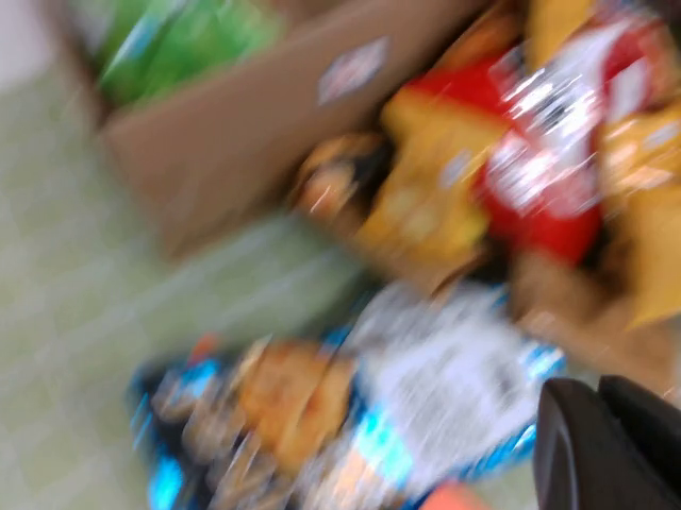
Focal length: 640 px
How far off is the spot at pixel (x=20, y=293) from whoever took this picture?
17.4 in
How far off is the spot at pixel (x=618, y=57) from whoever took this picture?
15.1 in
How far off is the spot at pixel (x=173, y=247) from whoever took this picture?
16.5 in
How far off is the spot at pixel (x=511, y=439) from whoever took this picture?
13.5 in
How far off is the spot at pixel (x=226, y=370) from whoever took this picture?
14.4 in
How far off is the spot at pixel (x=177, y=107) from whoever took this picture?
12.6 in
